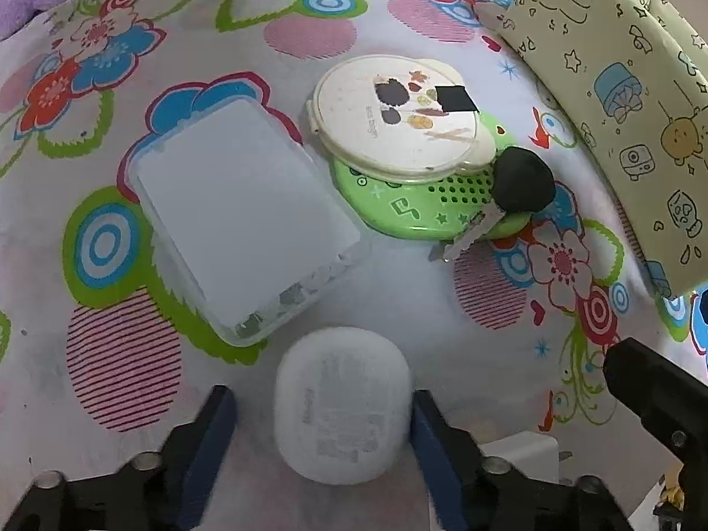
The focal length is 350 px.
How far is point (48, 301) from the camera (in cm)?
13.3
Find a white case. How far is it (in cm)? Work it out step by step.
Pixel: (342, 406)
Edges: (274, 400), (410, 412)
Apparent size = √((410 − 274)² + (412 − 400)²) = 137 px
Real size ≈ 4.5 cm
Depth = focal length × real size ÷ apparent size = 350 × 4.5 ÷ 137 = 11.5 cm
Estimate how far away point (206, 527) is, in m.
0.116
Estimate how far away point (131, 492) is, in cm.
6.3
